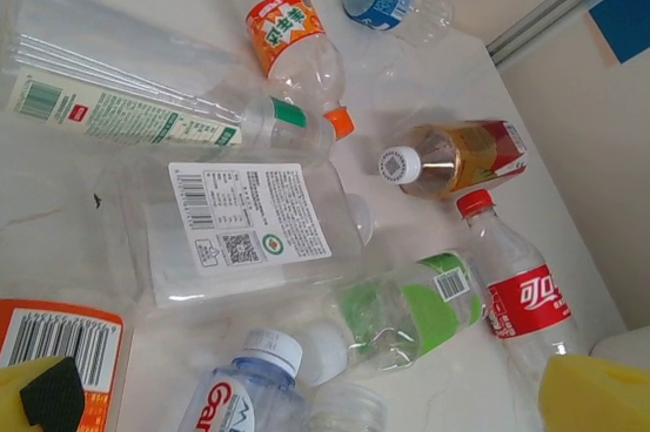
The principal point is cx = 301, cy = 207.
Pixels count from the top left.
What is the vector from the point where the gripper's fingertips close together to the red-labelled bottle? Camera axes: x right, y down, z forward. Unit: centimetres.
18.3, 5.5, 27.5
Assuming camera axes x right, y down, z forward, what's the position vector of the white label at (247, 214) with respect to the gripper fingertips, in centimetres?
-3.0, -3.1, 14.7
